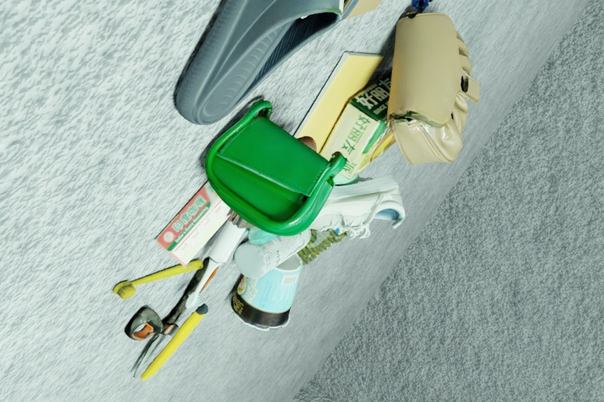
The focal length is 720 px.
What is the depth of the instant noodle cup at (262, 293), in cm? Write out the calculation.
Edges: (297, 255), (244, 322)
True size across the view ~ 14.5 cm
Apparent size = sqrt((297 - 244)**2 + (322 - 255)**2) = 85 px
Distance from the camera = focal length * true size / apparent size = 720 * 14.5 / 85 = 122.8 cm
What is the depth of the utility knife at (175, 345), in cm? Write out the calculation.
Edges: (206, 305), (142, 379)
True size across the view ~ 14.6 cm
Apparent size = sqrt((206 - 142)**2 + (379 - 305)**2) = 98 px
Distance from the camera = focal length * true size / apparent size = 720 * 14.6 / 98 = 107.3 cm
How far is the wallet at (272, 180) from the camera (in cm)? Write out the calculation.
Edges: (274, 124), (274, 234)
True size across the view ~ 13.6 cm
Apparent size = 234 - 124 = 110 px
Distance from the camera = focal length * true size / apparent size = 720 * 13.6 / 110 = 89.0 cm
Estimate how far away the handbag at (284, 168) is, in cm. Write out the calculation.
Edges: (218, 135), (321, 210)
True size across the view ~ 13.8 cm
Apparent size = sqrt((321 - 218)**2 + (210 - 135)**2) = 127 px
Distance from the camera = focal length * true size / apparent size = 720 * 13.8 / 127 = 78.2 cm
